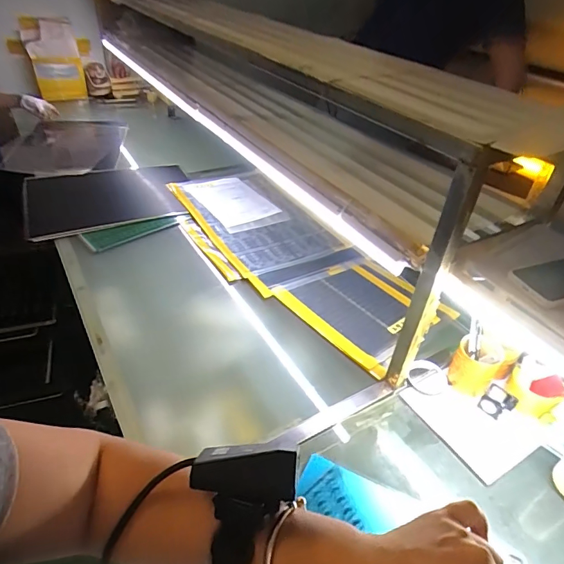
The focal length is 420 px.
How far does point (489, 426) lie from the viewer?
0.80m

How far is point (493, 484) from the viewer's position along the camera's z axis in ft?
2.36

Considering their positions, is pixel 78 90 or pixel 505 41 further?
pixel 78 90

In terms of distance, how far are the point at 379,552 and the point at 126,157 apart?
6.447 ft

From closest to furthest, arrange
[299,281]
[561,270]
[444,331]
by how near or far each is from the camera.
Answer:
[561,270] < [444,331] < [299,281]

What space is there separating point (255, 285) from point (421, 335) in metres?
0.44

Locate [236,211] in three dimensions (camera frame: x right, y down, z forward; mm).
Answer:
(-144, -224, 1347)

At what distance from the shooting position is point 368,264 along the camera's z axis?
115.4 cm

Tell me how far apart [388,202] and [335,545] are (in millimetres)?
870

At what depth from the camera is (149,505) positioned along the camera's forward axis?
29.3cm

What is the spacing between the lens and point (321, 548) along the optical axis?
10.67 inches

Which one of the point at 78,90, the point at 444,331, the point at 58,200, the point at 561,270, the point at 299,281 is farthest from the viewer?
the point at 78,90

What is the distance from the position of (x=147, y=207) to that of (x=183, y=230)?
286 mm

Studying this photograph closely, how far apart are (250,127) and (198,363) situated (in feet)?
1.99

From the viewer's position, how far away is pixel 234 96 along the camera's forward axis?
1313mm

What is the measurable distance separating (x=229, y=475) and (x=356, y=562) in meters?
0.10

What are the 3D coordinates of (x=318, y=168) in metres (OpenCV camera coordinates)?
(0.090, -0.277, 1.033)

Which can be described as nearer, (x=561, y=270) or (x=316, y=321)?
(x=561, y=270)

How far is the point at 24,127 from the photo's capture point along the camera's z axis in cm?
162.6

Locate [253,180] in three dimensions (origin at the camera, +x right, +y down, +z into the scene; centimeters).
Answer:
(-10.1, -35.6, 149.1)

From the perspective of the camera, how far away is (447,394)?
0.85 metres

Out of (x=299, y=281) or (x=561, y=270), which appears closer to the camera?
(x=561, y=270)

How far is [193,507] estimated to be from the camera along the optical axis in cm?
29.3
